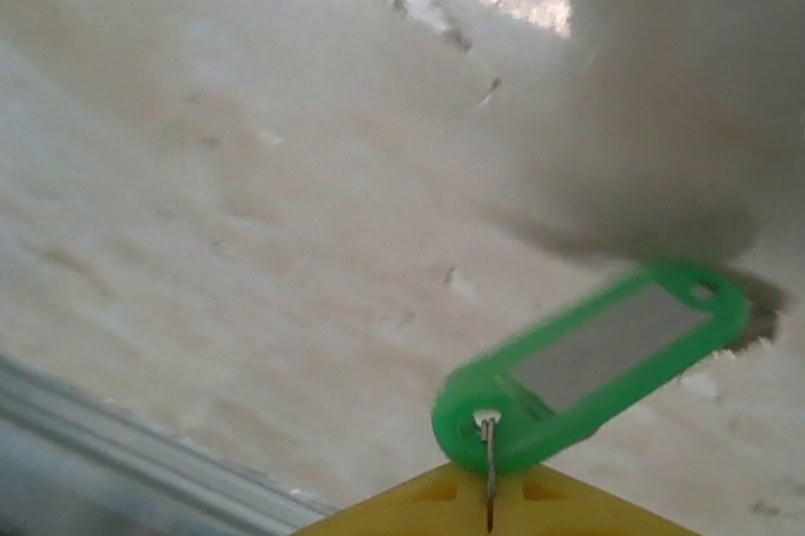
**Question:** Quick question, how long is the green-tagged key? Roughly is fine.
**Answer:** 5 cm

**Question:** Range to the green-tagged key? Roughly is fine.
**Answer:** 10 cm

